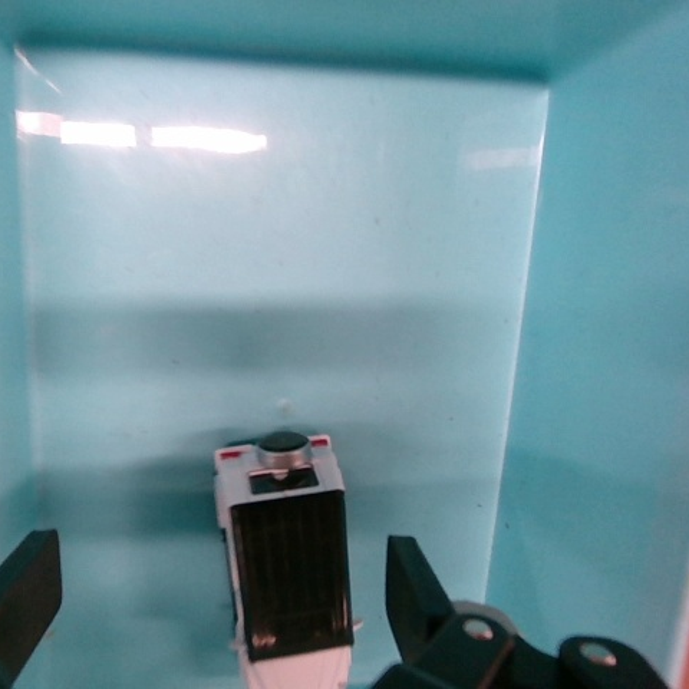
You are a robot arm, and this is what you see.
Lining up the fingers on the white jeep toy at [283, 561] means moving them 0.018 meters right and 0.026 meters down.
Along the tool axis, the white jeep toy at [283, 561] sits beyond the tool tip by 0.040 meters.
